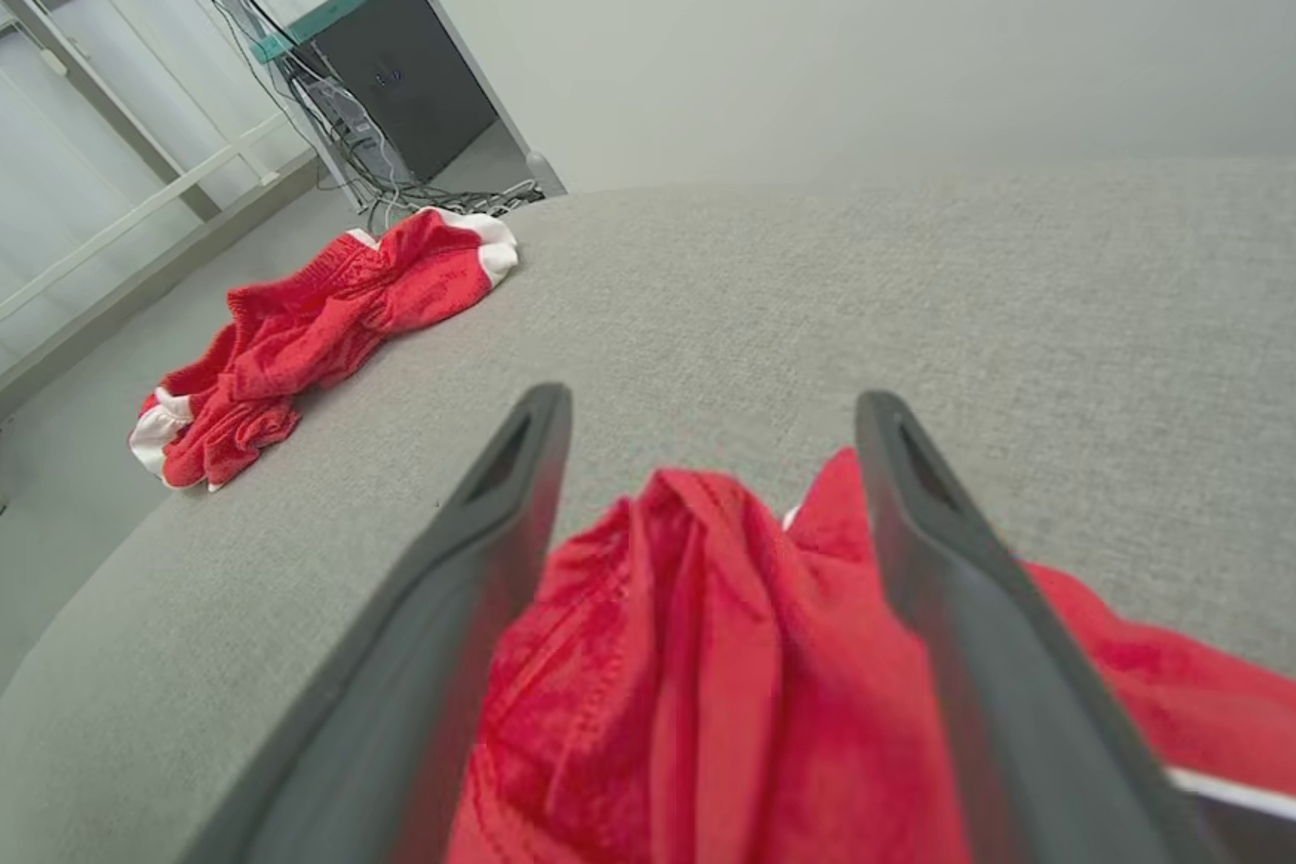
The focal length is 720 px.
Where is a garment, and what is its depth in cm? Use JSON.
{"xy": [377, 289], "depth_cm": 44.7}
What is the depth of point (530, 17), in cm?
86.3
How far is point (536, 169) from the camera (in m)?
1.085
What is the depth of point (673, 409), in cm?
27.8
